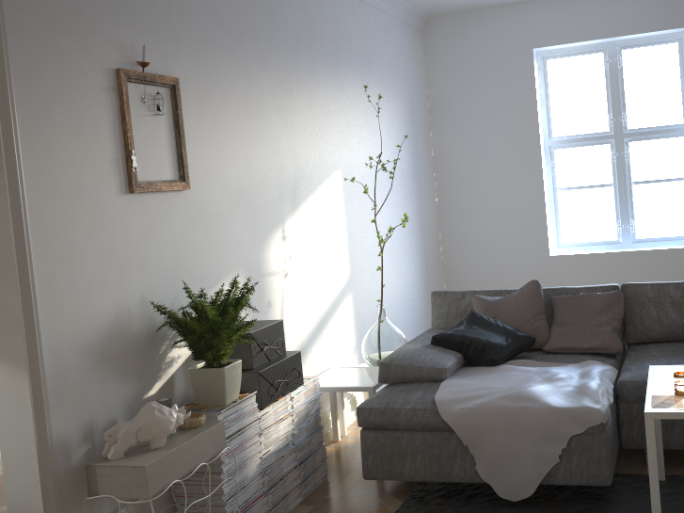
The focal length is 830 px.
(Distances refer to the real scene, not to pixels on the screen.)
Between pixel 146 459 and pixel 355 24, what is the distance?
3.64 metres

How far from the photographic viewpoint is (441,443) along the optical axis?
3.59 meters

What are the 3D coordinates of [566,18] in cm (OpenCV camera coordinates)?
(181, -192, 658)

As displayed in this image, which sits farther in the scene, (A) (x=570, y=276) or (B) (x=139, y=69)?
(A) (x=570, y=276)

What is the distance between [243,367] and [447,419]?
0.90 metres

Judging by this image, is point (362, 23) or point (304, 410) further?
point (362, 23)

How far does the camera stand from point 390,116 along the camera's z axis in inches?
242

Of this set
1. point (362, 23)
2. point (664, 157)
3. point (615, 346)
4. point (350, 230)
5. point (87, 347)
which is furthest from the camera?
point (664, 157)

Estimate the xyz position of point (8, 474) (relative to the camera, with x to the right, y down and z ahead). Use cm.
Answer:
(-106, 70, 276)

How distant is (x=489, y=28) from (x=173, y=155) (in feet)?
13.5

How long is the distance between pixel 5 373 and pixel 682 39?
5.71 metres

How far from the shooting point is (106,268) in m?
3.06

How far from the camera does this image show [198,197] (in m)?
3.64

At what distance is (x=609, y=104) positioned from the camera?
6741 mm

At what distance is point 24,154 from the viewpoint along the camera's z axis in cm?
272

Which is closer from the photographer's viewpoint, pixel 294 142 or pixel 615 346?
pixel 615 346

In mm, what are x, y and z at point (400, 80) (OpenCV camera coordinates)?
(452, -1363, 6407)

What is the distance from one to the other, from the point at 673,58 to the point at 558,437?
4.31 m

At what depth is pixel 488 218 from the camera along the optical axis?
6996 millimetres

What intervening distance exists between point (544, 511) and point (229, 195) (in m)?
1.95

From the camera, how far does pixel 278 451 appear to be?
144 inches

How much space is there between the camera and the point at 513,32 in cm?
675

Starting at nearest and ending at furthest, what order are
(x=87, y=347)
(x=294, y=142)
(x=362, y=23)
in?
(x=87, y=347) < (x=294, y=142) < (x=362, y=23)
